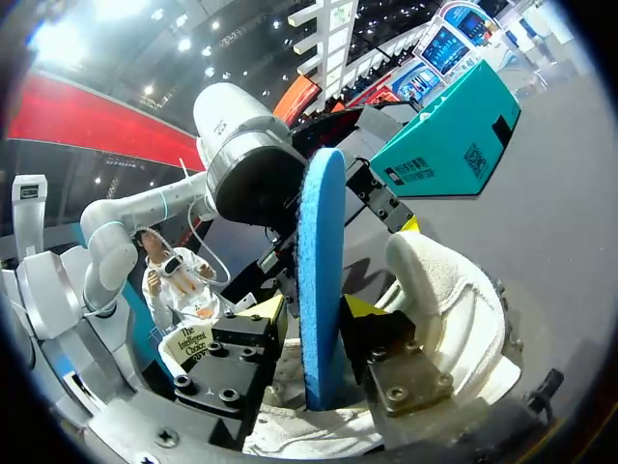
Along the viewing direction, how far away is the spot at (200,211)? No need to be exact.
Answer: 0.61 m.
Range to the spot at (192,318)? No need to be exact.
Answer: 0.94 m.
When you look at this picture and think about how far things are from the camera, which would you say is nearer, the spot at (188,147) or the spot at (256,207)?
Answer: The spot at (256,207).
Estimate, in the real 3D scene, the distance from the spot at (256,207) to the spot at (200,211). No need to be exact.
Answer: 0.56 m.
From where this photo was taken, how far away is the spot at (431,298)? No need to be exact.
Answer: 0.07 m.
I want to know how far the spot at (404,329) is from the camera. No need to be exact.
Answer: 0.07 m.
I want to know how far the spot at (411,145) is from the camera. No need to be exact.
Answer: 0.31 m.
